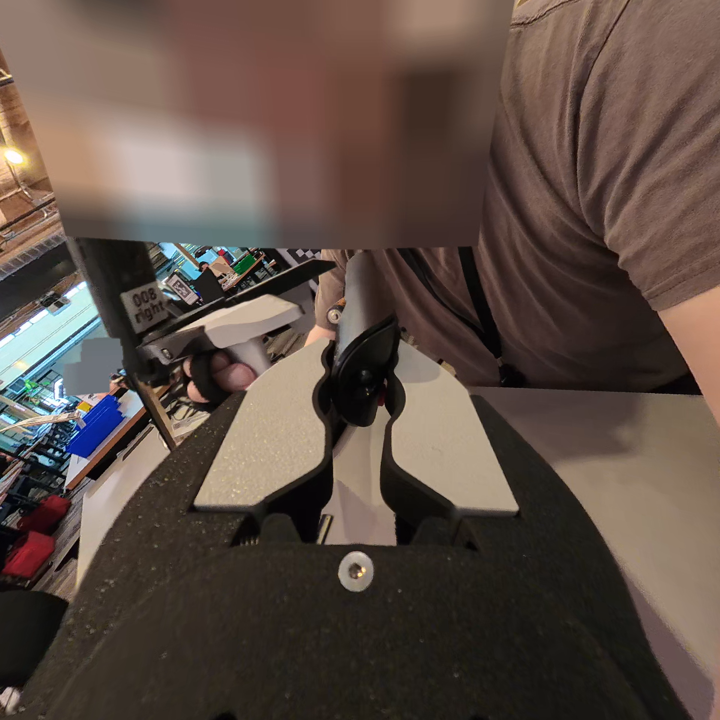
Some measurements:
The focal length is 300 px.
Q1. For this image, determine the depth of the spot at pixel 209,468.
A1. 7.0 cm

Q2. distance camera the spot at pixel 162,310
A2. 24.1 cm

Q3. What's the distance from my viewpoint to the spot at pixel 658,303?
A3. 20.0 cm

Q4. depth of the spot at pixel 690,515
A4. 23.2 cm

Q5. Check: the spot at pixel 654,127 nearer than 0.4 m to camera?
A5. Yes

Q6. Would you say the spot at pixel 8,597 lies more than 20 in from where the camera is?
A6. Yes

